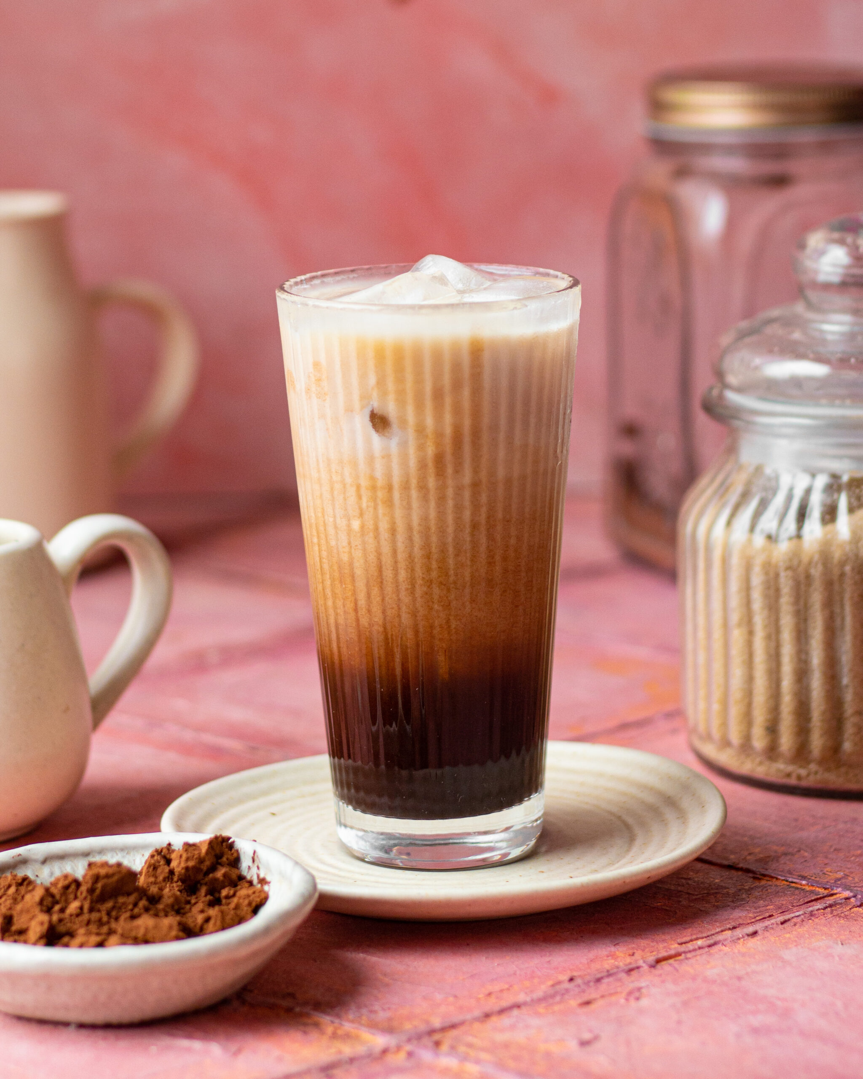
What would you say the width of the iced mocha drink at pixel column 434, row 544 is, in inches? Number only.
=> 2.4
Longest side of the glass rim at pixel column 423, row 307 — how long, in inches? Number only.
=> 2.9
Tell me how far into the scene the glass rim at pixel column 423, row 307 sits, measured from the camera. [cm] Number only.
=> 52.7
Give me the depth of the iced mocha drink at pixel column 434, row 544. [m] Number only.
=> 0.547
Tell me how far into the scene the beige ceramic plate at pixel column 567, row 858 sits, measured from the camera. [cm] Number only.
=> 57.3
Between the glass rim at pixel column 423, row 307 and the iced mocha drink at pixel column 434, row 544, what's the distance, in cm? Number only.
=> 5.9
